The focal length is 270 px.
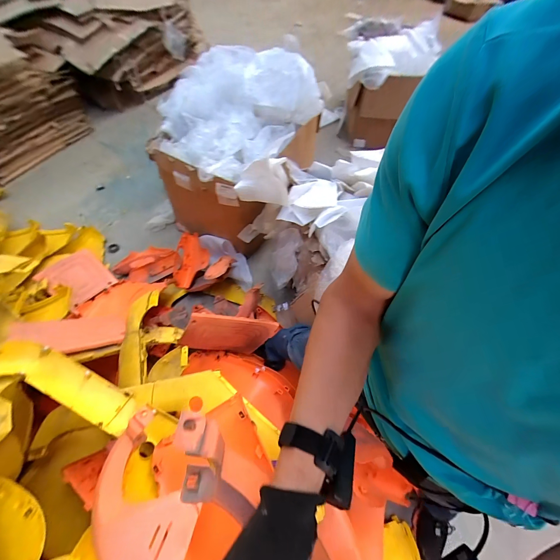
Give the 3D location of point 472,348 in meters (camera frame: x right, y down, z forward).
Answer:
(0.146, 0.052, 0.206)

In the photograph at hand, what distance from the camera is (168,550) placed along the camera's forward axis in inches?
20.05

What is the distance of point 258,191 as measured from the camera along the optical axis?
102.4 centimetres

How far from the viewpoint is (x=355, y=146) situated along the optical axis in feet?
7.414

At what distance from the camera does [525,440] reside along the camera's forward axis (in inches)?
7.85

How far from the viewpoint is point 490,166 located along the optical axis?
15.9 cm

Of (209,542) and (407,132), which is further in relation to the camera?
(209,542)

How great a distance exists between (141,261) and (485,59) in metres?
1.554

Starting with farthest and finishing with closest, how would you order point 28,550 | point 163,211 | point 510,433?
point 163,211
point 28,550
point 510,433

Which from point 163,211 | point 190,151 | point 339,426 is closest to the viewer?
point 339,426

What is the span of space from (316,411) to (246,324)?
0.740 m

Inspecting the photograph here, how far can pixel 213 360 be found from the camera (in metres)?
1.115

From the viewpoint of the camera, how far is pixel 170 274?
1.399m

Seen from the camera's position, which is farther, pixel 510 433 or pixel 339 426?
pixel 339 426

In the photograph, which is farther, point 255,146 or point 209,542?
point 255,146

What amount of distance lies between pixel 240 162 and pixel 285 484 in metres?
1.230

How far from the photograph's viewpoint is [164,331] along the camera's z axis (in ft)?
3.496

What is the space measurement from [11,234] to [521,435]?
1962mm

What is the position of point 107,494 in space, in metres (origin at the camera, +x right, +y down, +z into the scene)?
(-0.341, 0.423, 0.534)

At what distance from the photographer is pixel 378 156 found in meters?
1.121

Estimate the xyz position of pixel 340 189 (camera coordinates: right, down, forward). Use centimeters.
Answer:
(25.2, -37.8, 113.0)

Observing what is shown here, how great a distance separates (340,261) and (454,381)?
587 mm

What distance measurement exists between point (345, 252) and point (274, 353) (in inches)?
20.38
